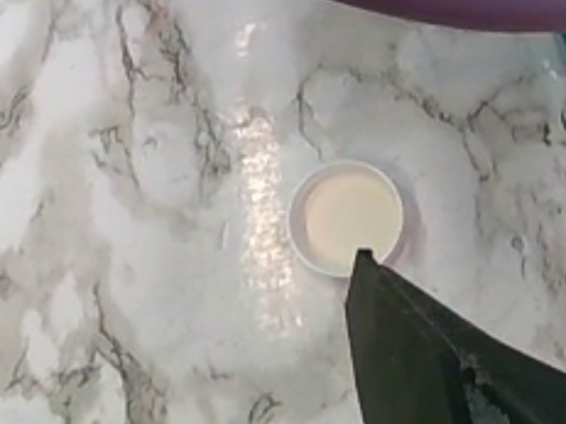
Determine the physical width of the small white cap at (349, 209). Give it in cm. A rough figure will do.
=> 4cm
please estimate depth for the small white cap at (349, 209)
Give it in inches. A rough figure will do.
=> 13in
